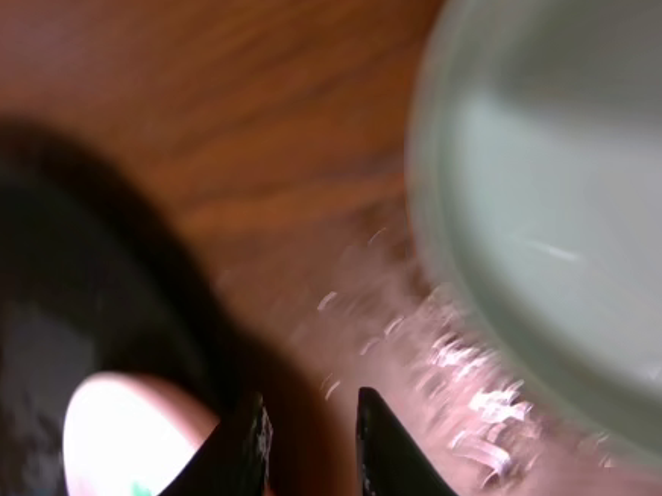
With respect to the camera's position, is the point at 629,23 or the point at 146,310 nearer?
the point at 629,23

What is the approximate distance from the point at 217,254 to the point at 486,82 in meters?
0.132

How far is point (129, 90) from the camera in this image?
224 millimetres

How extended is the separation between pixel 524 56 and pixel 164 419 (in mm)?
215

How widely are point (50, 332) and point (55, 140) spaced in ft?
0.388

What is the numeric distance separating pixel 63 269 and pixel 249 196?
136 millimetres

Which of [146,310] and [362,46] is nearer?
[362,46]

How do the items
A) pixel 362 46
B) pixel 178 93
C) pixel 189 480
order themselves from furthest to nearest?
pixel 178 93
pixel 362 46
pixel 189 480

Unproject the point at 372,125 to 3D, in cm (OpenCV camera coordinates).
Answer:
(1.5, -4.5, 18.0)

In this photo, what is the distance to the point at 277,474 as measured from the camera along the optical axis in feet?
0.789

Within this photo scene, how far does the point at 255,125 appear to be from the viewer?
7.89 inches

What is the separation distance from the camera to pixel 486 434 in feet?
0.620

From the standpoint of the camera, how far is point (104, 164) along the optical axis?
0.241 meters

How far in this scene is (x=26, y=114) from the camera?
257 mm

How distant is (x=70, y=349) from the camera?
0.936 feet

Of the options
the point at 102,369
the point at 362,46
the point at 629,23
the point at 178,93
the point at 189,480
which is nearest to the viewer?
the point at 189,480

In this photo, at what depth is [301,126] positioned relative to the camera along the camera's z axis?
0.192 metres

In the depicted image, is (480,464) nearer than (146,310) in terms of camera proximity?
Yes

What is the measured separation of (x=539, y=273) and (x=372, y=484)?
116 mm

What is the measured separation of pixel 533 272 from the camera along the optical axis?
0.166m

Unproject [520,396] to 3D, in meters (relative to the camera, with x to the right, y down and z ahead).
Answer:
(0.067, 0.053, 0.180)

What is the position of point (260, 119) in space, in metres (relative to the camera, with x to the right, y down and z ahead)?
(-0.029, -0.052, 0.199)

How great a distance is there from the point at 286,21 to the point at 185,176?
0.081 meters
